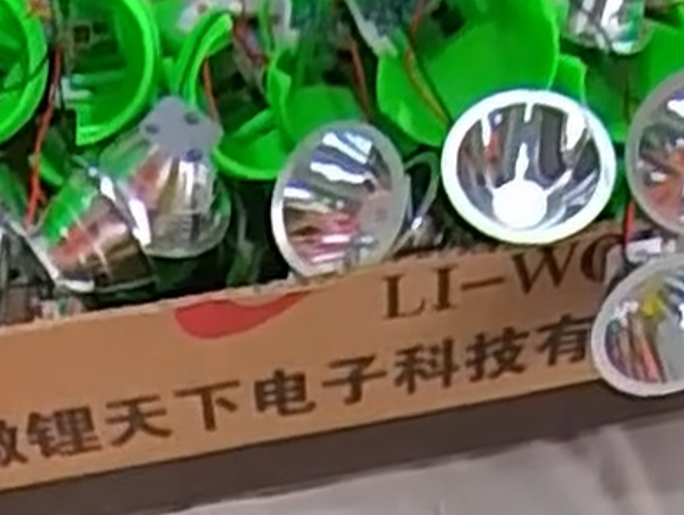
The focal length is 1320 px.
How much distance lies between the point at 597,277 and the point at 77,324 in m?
0.14

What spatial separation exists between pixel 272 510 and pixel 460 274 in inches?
3.80

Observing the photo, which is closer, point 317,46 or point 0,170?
point 0,170

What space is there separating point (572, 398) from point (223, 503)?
0.11 m

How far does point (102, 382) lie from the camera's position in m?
0.36

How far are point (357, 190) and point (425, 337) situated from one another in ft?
0.15

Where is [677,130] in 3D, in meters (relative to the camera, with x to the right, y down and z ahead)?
(0.092, -0.034, 0.375)

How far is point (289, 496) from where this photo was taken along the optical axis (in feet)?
1.32

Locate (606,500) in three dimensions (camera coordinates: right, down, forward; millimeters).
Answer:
(77, 71, 387)

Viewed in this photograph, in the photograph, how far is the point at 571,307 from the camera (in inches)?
15.09

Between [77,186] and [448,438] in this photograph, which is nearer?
[77,186]

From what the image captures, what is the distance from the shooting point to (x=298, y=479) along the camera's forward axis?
0.40 meters

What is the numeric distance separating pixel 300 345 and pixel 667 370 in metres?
0.10

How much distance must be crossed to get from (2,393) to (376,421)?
0.11 metres

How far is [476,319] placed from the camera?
376 mm

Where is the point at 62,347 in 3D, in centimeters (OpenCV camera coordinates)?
(-7.4, 2.4, 34.7)

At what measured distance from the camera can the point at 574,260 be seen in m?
0.37

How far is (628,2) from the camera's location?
1.295 feet

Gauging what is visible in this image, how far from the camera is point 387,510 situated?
393 millimetres

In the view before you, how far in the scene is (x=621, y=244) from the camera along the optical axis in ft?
1.21

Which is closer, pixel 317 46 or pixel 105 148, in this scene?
pixel 105 148
